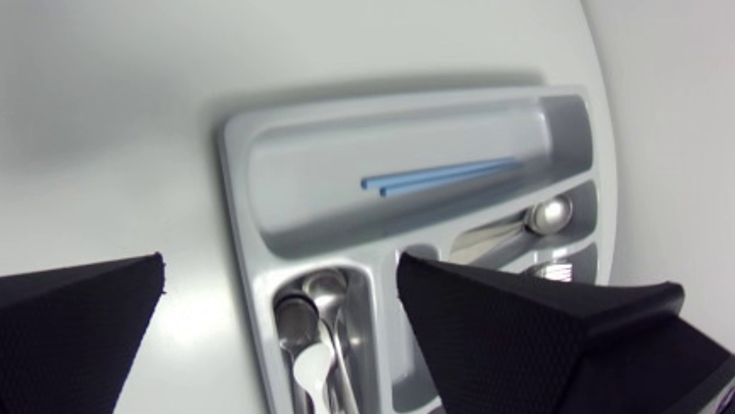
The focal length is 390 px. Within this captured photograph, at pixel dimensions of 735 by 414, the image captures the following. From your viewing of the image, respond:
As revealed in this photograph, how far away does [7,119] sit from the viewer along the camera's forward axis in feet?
0.459

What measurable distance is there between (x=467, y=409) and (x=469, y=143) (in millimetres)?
272

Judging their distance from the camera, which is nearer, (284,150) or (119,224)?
(119,224)

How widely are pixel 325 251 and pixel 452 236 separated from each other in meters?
0.088

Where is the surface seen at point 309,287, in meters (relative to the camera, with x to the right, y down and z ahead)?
(-0.032, 0.047, 0.221)

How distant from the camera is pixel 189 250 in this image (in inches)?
8.04

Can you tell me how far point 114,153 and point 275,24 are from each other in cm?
13.2

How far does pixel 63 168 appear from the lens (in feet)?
0.531

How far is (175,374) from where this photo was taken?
0.201 metres

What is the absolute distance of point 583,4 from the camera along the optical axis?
0.501 metres

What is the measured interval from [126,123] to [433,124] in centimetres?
22.0

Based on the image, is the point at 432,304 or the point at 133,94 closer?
the point at 432,304

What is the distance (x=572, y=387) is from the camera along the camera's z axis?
0.159 feet

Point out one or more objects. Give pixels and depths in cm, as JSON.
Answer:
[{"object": "organizer", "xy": [318, 185], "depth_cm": 24.7}]

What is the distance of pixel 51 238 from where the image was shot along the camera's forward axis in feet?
0.523

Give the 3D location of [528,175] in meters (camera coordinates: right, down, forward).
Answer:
(0.162, -0.027, 0.362)

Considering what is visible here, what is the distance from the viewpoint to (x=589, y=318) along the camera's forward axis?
4.9 cm

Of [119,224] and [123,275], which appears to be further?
[119,224]
